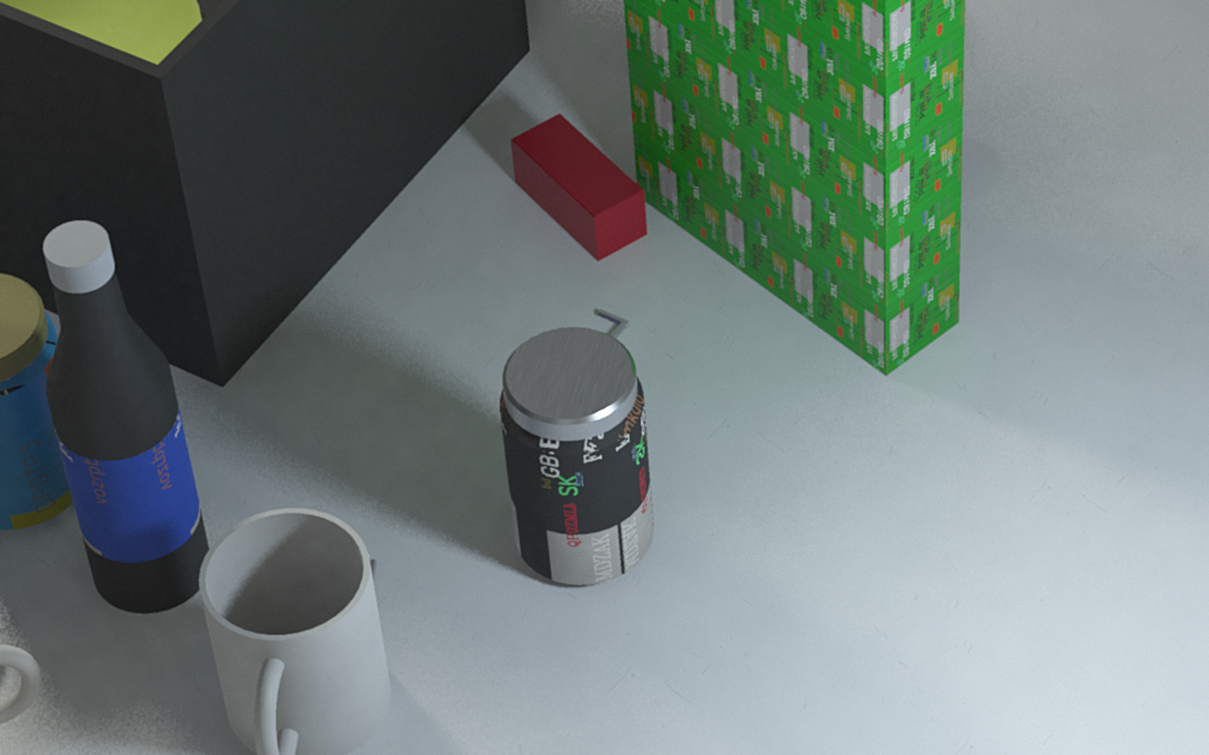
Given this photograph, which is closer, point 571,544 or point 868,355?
point 571,544

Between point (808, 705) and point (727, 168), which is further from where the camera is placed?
point (727, 168)

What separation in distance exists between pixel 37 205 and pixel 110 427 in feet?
0.736

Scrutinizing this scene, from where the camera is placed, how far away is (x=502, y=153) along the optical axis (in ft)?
6.554

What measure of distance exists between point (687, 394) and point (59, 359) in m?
0.352

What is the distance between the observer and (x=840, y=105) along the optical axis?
5.762 feet

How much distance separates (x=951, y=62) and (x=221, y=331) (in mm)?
408

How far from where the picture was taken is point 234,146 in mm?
1810

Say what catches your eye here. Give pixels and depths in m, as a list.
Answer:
- jar (576, 456): 1.704 m
- mug (306, 670): 1.665 m

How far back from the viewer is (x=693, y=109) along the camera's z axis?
1.869 m

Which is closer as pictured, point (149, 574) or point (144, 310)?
point (149, 574)

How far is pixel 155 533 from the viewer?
1.745 meters

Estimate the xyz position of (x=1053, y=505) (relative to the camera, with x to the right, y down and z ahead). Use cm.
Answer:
(22.5, 6.4, 179.9)

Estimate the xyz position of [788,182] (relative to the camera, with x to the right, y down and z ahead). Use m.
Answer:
(0.094, -0.100, 1.835)

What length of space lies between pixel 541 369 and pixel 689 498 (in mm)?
141

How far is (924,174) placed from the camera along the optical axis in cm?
178.3

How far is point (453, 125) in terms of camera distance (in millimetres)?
2007

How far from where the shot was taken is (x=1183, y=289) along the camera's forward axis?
1.896 m
